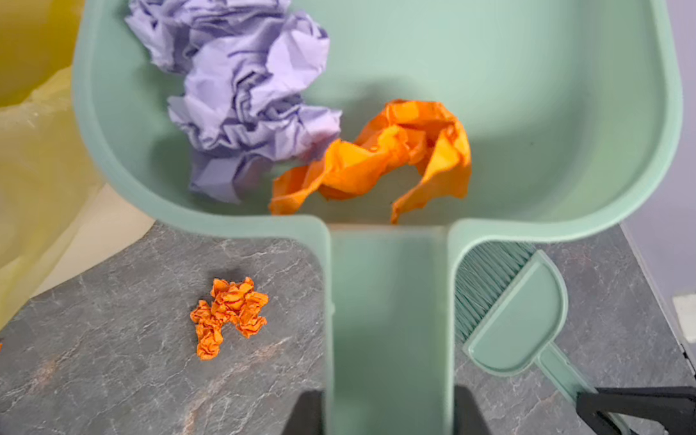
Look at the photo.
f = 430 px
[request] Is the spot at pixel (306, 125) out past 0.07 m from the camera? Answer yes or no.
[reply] Yes.
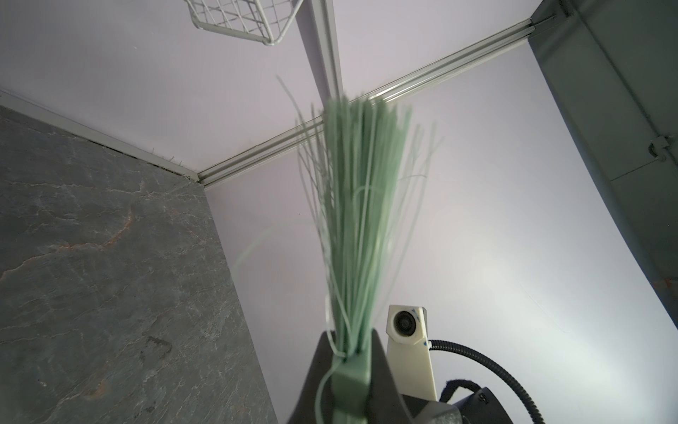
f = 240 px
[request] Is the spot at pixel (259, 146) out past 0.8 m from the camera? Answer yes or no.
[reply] No.
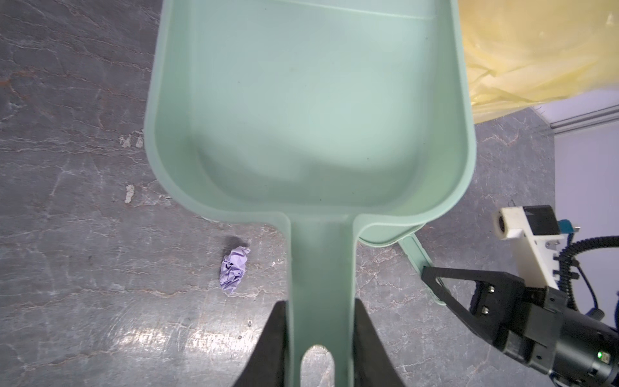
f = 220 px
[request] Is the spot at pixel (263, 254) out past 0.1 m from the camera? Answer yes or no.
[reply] Yes.
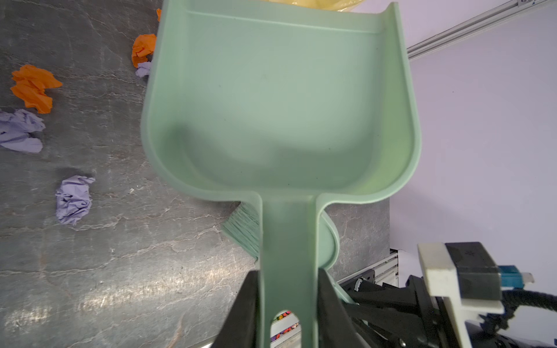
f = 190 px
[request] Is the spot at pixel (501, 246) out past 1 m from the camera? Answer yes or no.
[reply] No.
